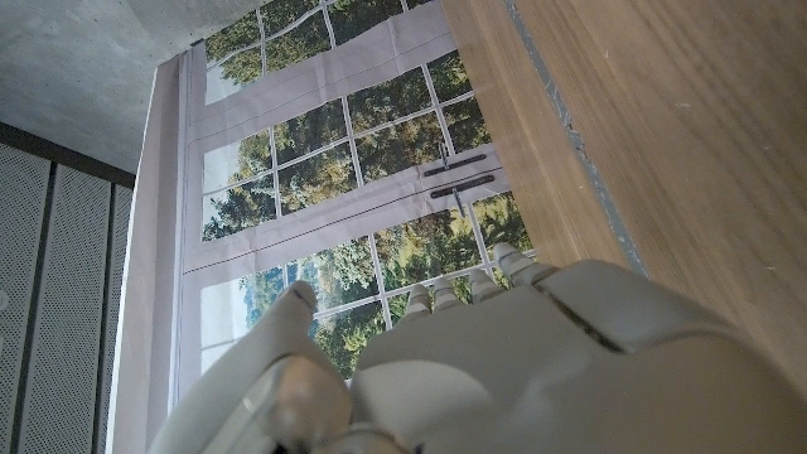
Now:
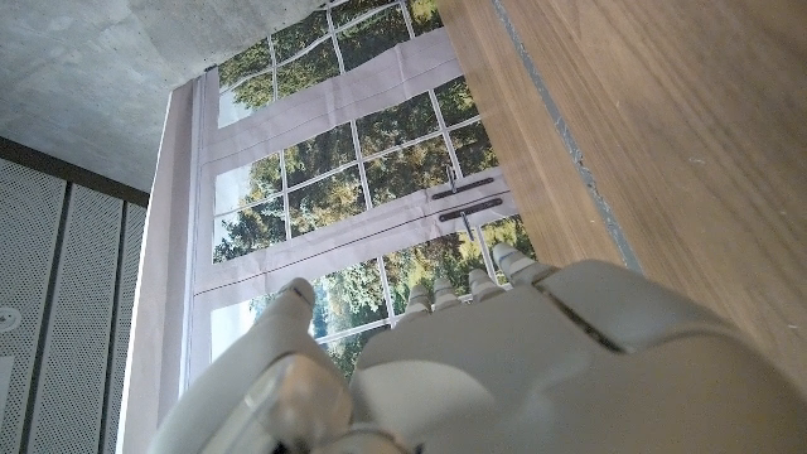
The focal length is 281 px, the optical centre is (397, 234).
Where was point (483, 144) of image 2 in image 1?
[476, 120]
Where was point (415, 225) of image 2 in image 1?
[406, 202]
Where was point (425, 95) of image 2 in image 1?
[418, 70]
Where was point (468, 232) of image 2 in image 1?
[459, 209]
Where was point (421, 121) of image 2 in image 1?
[414, 97]
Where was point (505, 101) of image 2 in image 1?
[497, 71]
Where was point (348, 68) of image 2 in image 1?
[339, 42]
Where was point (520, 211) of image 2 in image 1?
[511, 187]
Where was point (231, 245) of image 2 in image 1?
[220, 223]
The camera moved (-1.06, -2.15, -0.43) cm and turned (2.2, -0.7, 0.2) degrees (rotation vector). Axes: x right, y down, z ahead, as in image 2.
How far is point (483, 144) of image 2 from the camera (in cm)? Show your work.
Match in image 1: (476, 120)
Lens distortion: small, but non-square pixels can throw off triangulation
Estimated depth ≈ 60.2 cm
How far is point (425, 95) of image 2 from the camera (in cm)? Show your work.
Match in image 1: (418, 70)
Lens distortion: small, but non-square pixels can throw off triangulation
Estimated depth ≈ 67.5 cm
